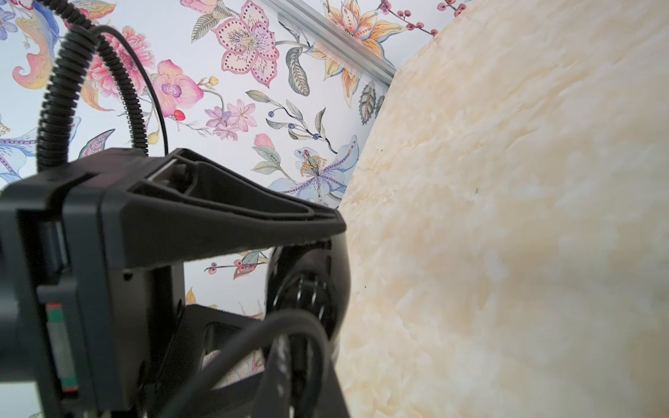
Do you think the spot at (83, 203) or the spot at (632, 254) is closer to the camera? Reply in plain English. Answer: I'd say the spot at (83, 203).
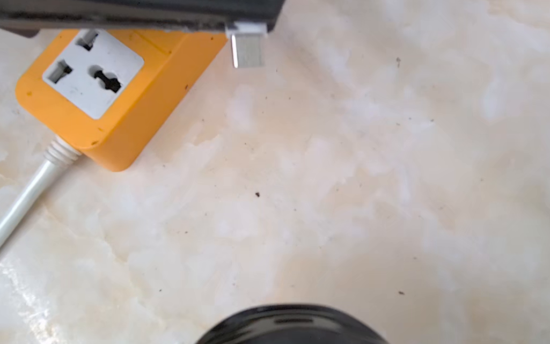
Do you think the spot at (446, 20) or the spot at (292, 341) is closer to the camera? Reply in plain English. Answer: I'd say the spot at (292, 341).
